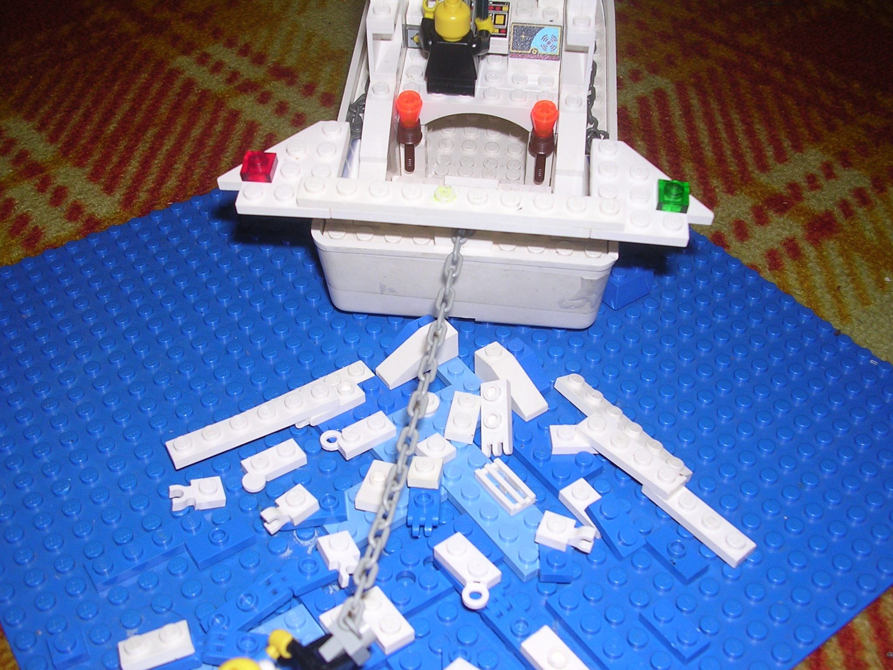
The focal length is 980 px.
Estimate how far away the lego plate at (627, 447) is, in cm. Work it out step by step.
Edge pixels: (589, 415), (679, 487)
Actual span: about 3.1 cm
Apparent span = sqrt((679 - 589)^2 + (487 - 415)^2) = 115 px
Distance from the camera = focal length * actual span / apparent span = 980 * 3.1 / 115 = 26.4 cm
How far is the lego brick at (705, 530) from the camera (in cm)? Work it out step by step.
Edge pixels: (643, 484), (739, 562)
Actual span: about 3.2 cm
Apparent span = sqrt((739 - 643)^2 + (562 - 484)^2) = 124 px
Distance from the camera = focal length * actual span / apparent span = 980 * 3.2 / 124 = 25.3 cm
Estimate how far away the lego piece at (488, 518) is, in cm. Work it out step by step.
Edge pixels: (446, 463), (539, 568)
Actual span: about 3.6 cm
Apparent span = sqrt((539 - 446)^2 + (568 - 463)^2) = 140 px
Distance from the camera = focal length * actual span / apparent span = 980 * 3.6 / 140 = 25.2 cm
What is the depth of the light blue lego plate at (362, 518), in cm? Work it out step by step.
Edge pixels: (324, 525), (403, 524)
Actual span: about 2.0 cm
Apparent span = sqrt((403 - 324)^2 + (525 - 524)^2) = 79 px
Distance from the camera = focal length * actual span / apparent span = 980 * 2.0 / 79 = 24.8 cm
